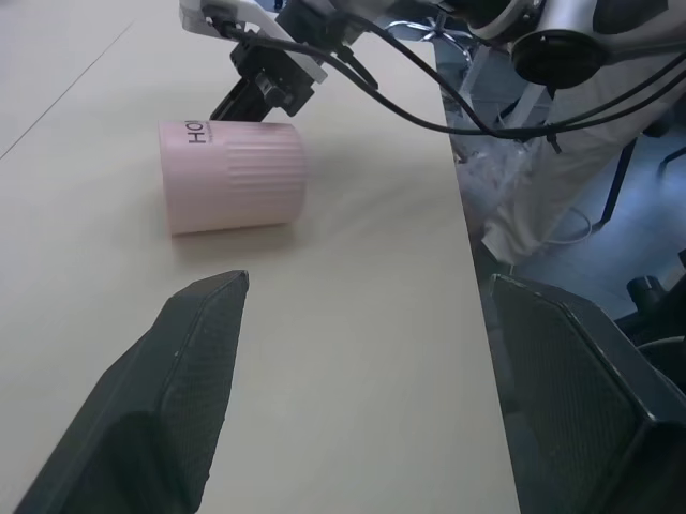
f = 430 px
Of the point at (346,213) and the point at (269,153), which lies nearer to the camera?

the point at (269,153)

From the camera, how far is the point at (169,140)?

roughly 27 centimeters

For my depth test, please say which of the point at (472,285) and the point at (610,323) is the farther object.

the point at (472,285)

Checking: how far is the mug near (230,178) from my camera right now?

roughly 28 centimeters

please estimate depth for the point at (638,36)

roughly 31 centimeters

Taking depth into account, what's the distance between the mug near (230,178) and the point at (269,153)?

roughly 3 centimeters

